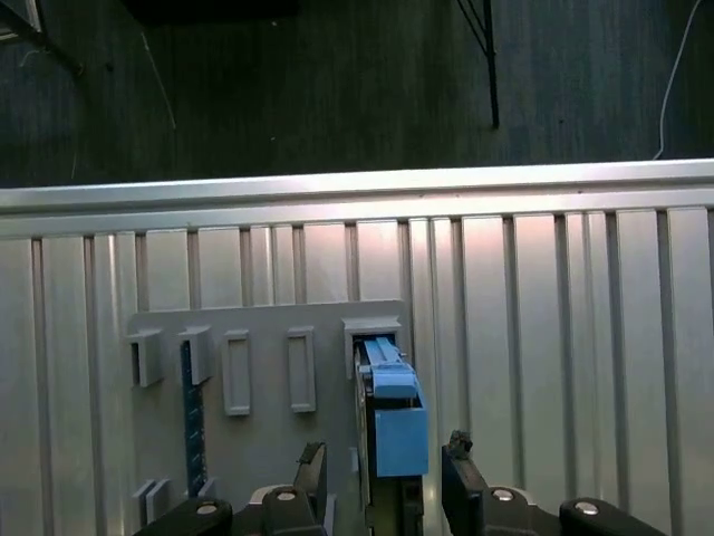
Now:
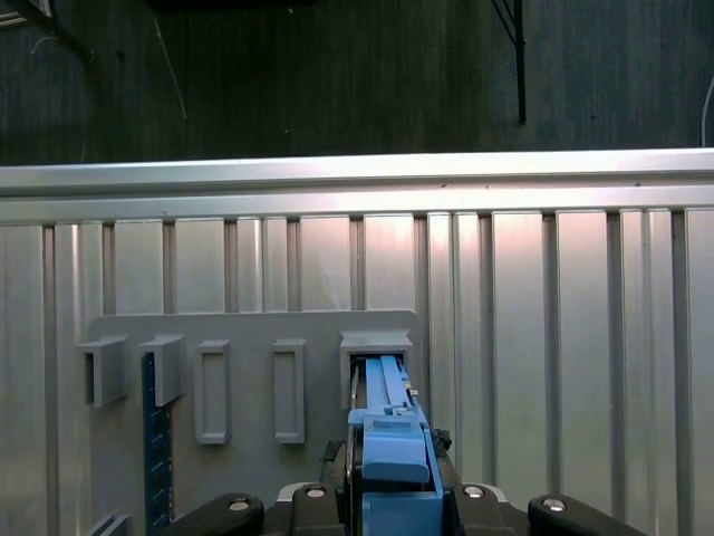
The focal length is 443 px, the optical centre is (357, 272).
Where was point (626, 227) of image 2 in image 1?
[570, 227]
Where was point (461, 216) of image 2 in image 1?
[436, 221]
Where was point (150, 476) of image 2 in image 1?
[189, 442]
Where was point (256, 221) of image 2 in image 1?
[266, 229]
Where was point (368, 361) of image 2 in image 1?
[366, 341]
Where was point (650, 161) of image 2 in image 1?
[588, 173]
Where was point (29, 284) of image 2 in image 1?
[73, 286]
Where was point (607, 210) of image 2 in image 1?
[554, 214]
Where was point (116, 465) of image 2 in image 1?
[154, 437]
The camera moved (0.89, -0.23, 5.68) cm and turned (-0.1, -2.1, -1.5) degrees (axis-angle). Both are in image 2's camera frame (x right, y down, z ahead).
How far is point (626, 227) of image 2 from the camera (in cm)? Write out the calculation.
In image 1: (570, 227)
Lens distortion: small
With the camera's turn undone = (570, 227) rotated by (0.1, 2.1, 1.5) degrees = (592, 231)
Shift in x = 592 − 626 = -34 px
Pixels from centre = 592 − 357 = 235 px
Depth = (focal length × move right − pixels from centre × move ahead) ÷ shift = (443 × 0.89 − 235 × 5.68) ÷ (-34) = (394.27 − 1334.8) ÷ (-34) = -940.53 ÷ (-34) = 27.7 cm
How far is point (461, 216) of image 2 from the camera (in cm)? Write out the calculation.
In image 1: (436, 221)
Lens distortion: small
With the camera's turn undone = (436, 221) rotated by (0.1, 2.1, 1.5) degrees = (454, 222)
Shift in x = 454 − 461 = -7 px, too small to triangulate
Depth ≈ 27.4 cm
